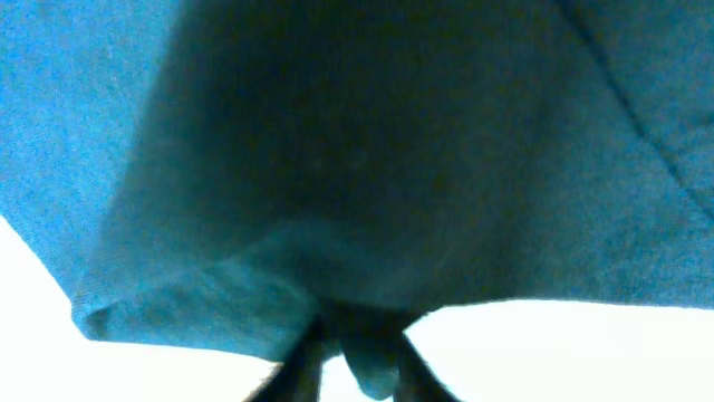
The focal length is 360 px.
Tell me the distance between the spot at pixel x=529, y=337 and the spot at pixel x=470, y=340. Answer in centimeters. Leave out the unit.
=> 1.6
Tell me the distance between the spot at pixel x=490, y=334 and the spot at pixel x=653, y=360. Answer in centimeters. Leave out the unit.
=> 4.2
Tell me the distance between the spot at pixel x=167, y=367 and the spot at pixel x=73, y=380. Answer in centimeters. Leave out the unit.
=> 5.7
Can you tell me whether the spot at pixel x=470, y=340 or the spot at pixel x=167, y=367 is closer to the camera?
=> spot at pixel x=470, y=340
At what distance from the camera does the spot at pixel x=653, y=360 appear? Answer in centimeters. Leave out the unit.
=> 9.5
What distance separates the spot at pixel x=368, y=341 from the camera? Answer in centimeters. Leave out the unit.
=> 9.4
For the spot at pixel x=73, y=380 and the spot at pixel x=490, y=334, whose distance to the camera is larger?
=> spot at pixel x=73, y=380
